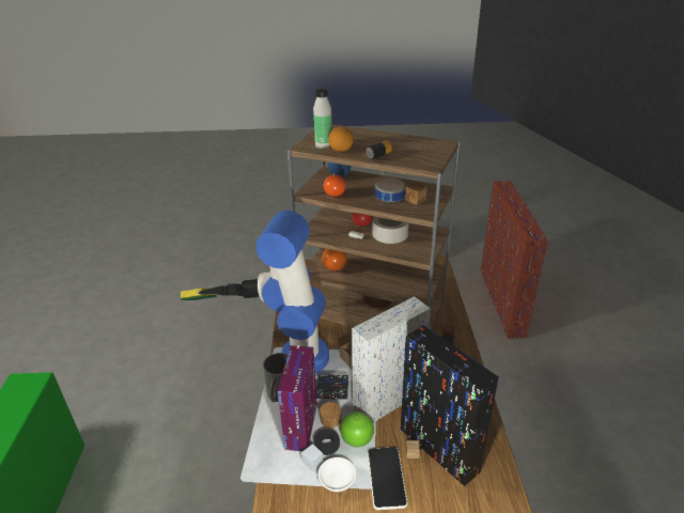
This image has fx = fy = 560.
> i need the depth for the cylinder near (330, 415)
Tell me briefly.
The cylinder near (330, 415) has a depth from the camera of 1.40 m.
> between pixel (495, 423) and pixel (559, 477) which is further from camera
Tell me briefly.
Of pixel (495, 423) and pixel (559, 477), the one farther from the camera is pixel (559, 477).
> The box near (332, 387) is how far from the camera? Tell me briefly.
The range from the camera to the box near (332, 387) is 1.49 m.
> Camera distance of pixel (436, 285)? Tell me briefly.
Pixel (436, 285) is at a depth of 1.65 m.
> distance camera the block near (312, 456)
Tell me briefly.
The distance from the camera to the block near (312, 456) is 1.30 m.
